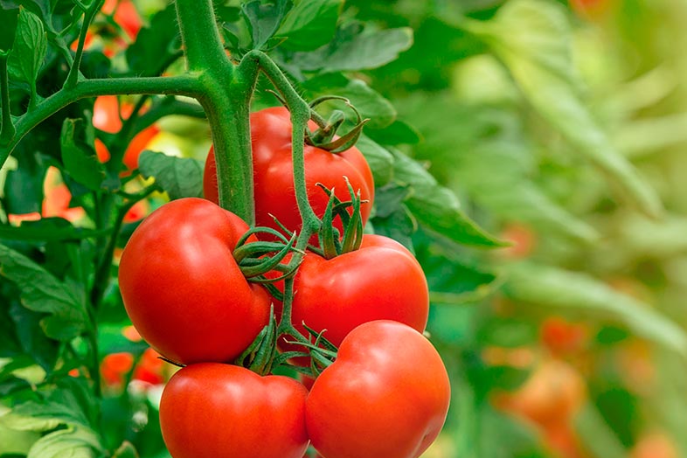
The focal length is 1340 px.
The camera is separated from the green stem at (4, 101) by 0.574 m.
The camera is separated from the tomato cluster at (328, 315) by 0.590 m.
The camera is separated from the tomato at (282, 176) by 0.612 m.
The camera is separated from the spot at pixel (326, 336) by 0.598 m.
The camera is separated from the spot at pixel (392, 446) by 0.565 m.
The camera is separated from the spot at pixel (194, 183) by 0.666 m.
